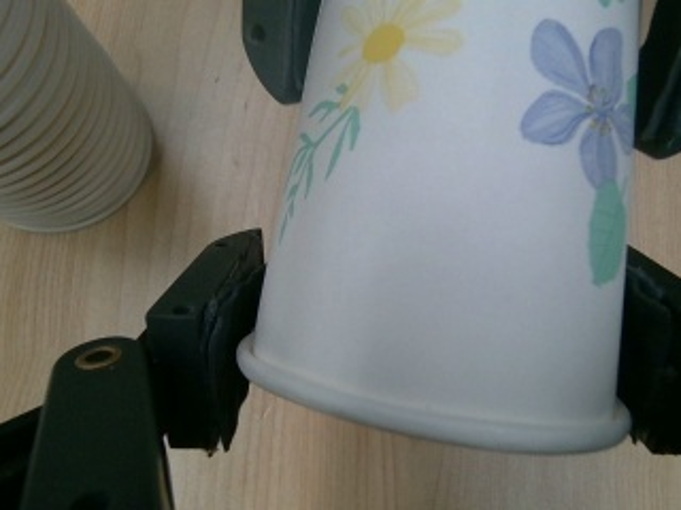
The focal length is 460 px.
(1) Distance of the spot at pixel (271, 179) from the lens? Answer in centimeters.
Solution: About 19.2 centimeters.
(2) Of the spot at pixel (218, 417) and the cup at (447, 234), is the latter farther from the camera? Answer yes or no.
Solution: No.
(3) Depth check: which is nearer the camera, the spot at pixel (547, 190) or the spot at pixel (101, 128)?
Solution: The spot at pixel (547, 190).
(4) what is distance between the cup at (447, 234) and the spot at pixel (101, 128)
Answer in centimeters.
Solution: About 14.2 centimeters.
